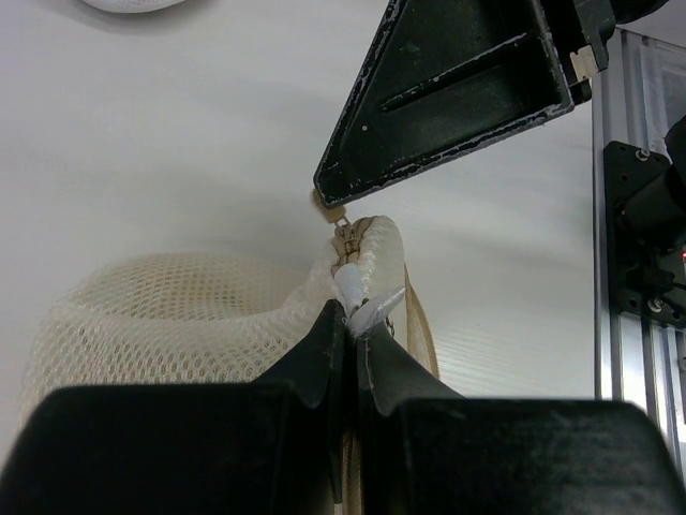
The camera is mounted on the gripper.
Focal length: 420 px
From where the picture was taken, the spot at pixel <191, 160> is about 37 cm away.
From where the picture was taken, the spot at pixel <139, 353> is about 18 cm away.
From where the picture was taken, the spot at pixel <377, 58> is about 13 cm away.
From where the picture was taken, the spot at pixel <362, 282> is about 15 cm away.
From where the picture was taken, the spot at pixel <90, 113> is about 37 cm away.
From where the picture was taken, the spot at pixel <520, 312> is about 35 cm away.
